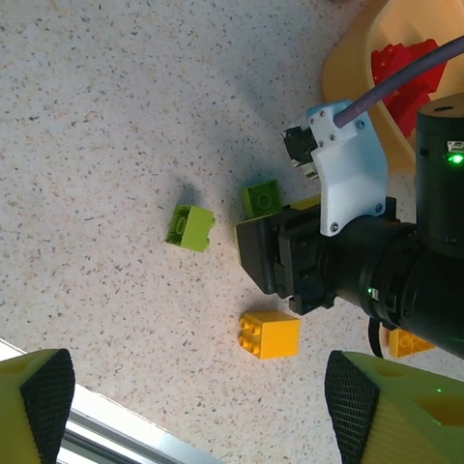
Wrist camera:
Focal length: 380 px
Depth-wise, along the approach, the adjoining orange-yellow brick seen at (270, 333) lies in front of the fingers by 17 centimetres.
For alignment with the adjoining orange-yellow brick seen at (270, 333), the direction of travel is right.
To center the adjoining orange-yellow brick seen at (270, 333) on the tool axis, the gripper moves 6 centimetres right and 14 centimetres down.
